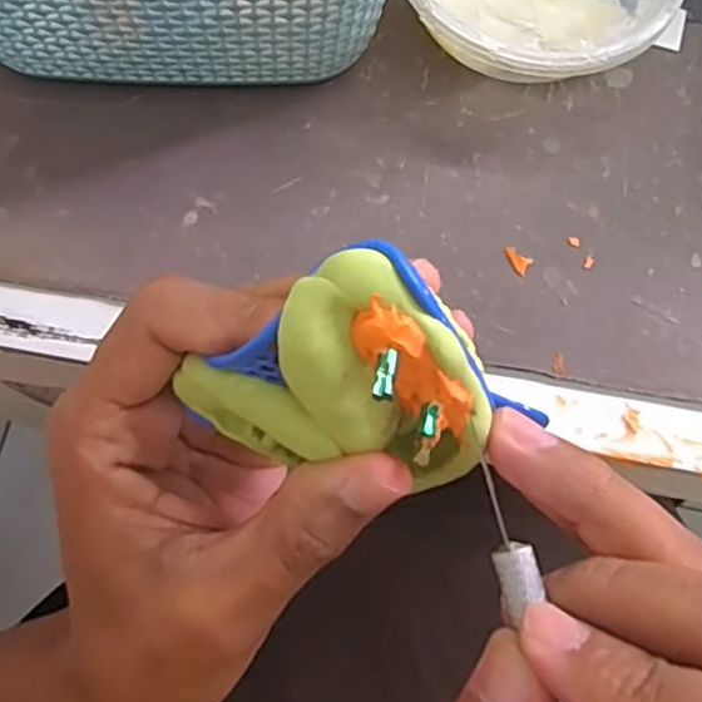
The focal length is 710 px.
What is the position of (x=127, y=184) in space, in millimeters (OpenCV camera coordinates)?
(-82, -61, 248)

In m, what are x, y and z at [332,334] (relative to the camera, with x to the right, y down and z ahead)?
(-0.004, -0.004, 0.137)

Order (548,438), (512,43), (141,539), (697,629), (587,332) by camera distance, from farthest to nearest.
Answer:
(587,332) → (512,43) → (141,539) → (548,438) → (697,629)

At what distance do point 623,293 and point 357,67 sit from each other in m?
0.130

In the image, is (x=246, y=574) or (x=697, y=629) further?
(x=246, y=574)

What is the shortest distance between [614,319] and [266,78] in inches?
5.94

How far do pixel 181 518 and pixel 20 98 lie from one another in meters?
0.174

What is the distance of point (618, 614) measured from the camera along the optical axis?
0.452 ft

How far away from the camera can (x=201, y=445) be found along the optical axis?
0.207m

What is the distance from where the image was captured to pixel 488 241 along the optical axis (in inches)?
9.97

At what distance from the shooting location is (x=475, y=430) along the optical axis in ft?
0.503

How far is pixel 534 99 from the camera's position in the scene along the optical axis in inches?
10.54

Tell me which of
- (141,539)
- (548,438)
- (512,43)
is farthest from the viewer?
(512,43)

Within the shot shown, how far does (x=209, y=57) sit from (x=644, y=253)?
0.170 meters

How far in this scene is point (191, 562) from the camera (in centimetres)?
17.3

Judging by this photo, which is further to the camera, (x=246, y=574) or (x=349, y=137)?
(x=349, y=137)

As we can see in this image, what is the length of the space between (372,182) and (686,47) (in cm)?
14.4

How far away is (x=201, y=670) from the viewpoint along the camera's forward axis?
17.7cm

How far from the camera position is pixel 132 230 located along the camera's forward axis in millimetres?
246

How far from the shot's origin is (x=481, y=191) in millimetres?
257

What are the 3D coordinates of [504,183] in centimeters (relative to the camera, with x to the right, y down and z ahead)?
(5.7, -6.3, 25.8)

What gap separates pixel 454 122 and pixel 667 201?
0.083 m
